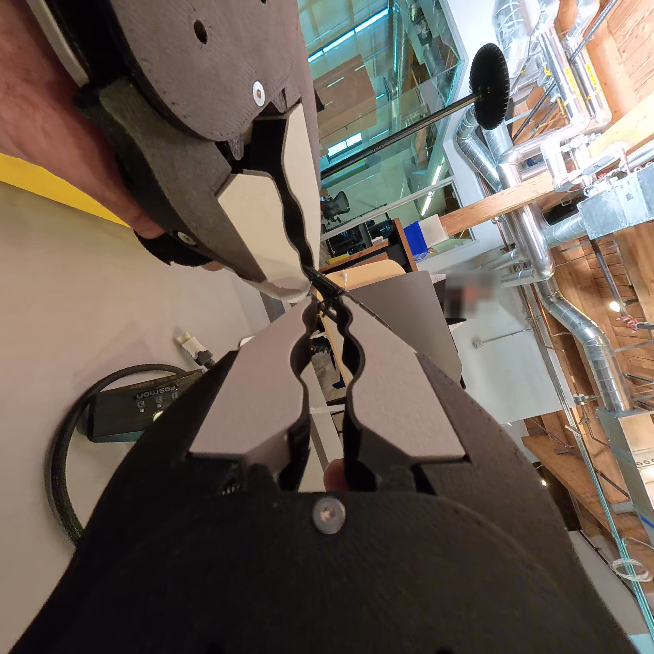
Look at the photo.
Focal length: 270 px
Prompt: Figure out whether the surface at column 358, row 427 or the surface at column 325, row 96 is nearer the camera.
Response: The surface at column 358, row 427 is the nearer one.

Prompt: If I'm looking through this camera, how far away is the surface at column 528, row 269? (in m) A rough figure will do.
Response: 3.0 meters from the camera.

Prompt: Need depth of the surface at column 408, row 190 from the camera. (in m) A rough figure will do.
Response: I'd estimate 4.9 meters.

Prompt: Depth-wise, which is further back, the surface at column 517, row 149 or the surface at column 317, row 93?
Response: The surface at column 317, row 93 is further.

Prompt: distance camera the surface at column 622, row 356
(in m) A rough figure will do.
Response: Somewhere near 3.5 meters.

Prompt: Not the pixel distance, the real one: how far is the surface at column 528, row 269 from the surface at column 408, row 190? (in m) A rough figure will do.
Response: I get 2.7 meters.

